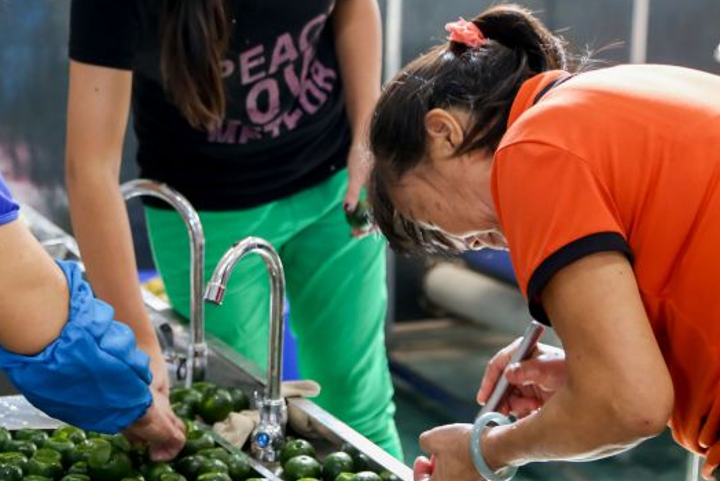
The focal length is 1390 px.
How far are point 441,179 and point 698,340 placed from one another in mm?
408

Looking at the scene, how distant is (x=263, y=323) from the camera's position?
3305 millimetres

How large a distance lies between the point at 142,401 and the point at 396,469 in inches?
17.7

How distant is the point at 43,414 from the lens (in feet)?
8.72

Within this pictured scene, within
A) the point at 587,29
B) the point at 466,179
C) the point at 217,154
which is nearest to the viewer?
the point at 466,179

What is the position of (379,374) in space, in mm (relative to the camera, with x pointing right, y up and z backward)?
(48, -324, -3365)

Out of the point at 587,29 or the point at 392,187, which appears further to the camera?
the point at 587,29

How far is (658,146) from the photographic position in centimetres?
175

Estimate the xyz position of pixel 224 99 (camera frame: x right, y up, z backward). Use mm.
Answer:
(-288, 299, -2960)

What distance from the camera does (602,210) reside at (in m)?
1.68

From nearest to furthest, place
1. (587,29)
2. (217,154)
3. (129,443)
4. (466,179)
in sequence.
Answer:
(466,179)
(129,443)
(217,154)
(587,29)

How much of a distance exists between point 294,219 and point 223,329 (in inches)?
12.2

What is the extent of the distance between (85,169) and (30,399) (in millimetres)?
737

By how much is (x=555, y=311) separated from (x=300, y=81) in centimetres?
163

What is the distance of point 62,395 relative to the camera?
7.16 ft

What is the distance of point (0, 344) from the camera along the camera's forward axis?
6.90 feet

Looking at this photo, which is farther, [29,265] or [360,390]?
[360,390]

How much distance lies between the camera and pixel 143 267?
232 inches

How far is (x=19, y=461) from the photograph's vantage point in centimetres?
238

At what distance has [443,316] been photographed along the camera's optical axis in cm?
657

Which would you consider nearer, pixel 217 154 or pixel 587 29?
pixel 217 154

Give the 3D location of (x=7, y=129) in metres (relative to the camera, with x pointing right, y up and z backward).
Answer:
(-1.44, 0.46, -5.65)

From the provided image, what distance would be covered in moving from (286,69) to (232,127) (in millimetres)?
180
